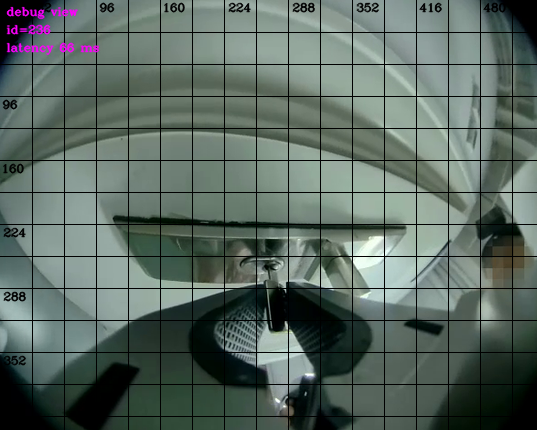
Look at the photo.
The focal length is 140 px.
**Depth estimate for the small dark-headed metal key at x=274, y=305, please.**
The small dark-headed metal key at x=274, y=305 sits about 9.7 cm away.

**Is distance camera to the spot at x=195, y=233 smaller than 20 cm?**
yes

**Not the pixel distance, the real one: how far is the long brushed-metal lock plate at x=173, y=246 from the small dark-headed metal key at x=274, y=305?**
Roughly 9.1 cm.

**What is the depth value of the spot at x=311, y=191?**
Depth: 8.5 cm.

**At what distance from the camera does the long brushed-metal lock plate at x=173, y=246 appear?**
Maybe 9.5 cm.

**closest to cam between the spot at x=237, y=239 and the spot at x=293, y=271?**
I'd say the spot at x=237, y=239.

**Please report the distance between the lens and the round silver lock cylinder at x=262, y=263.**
I'd estimate 11.1 cm.

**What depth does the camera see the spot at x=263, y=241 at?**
It's about 10.1 cm away.

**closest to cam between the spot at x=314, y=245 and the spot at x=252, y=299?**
Going with the spot at x=252, y=299.

